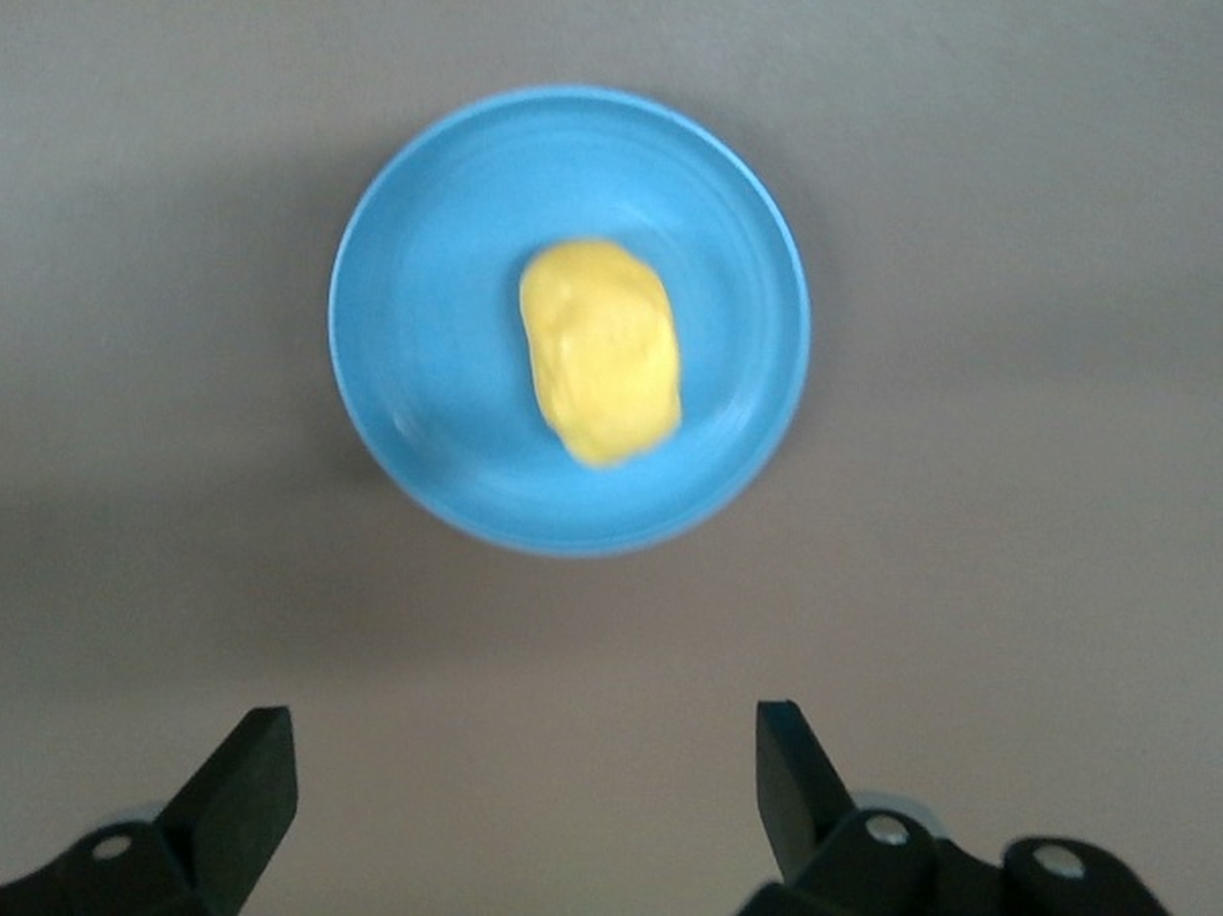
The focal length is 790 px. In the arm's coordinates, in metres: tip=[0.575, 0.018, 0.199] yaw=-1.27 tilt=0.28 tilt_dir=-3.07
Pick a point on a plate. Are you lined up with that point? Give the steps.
Plate: pixel (529, 169)
Spot straight below the gripper: (571, 434)
Offset right in the picture ≈ -0.018 m
Offset up in the picture ≈ 0.096 m
Picture right, in the arm's axes = (cos(yaw), sin(yaw)) = (cos(-1.27), sin(-1.27)) = (0.296, -0.955)
Picture up, in the arm's axes = (-sin(yaw), cos(yaw)) = (0.955, 0.296)
Move = offset right × picture right + offset up × picture up = -0.018 × (0.296, -0.955) + 0.096 × (0.955, 0.296) = (0.086, 0.046) m
Goal = tip + move = (0.575, 0.018) + (0.086, 0.046) = (0.661, 0.064) m
Length of the move = √(0.086² + 0.046²) = 0.098 m
Lined up (within 0.02 m)? 0.098 ≥ 0.02, so no
